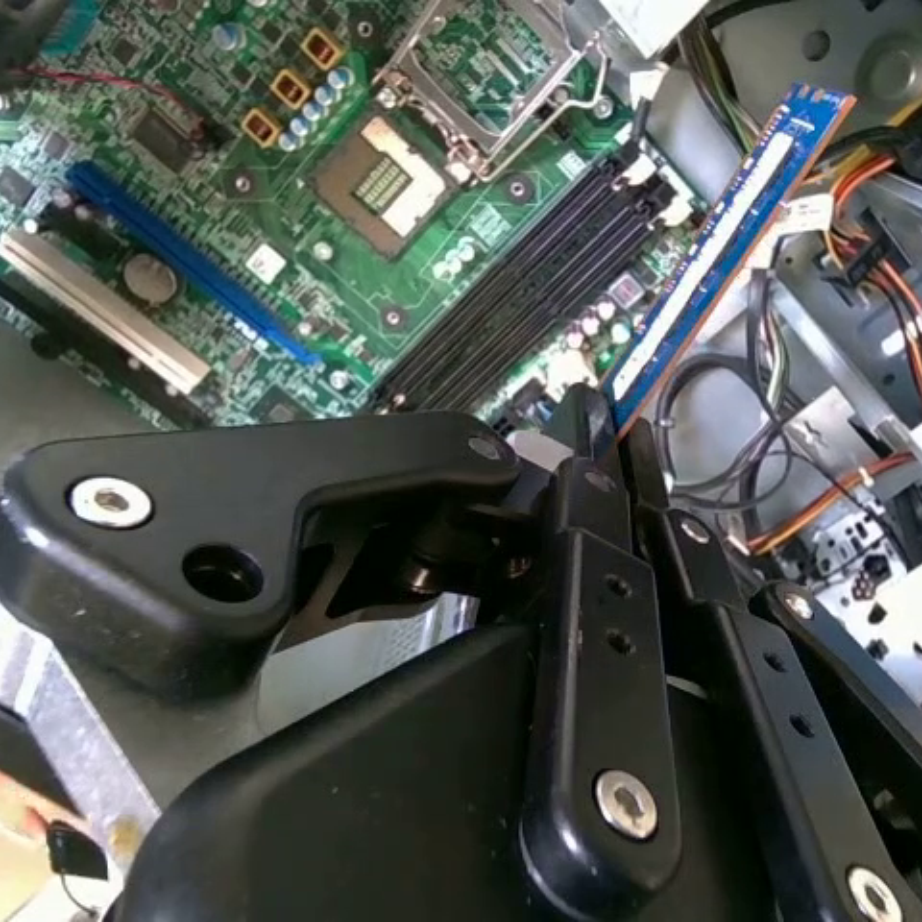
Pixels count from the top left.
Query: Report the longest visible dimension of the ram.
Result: Based on the photo, the length of the ram is estimated at 70 mm.
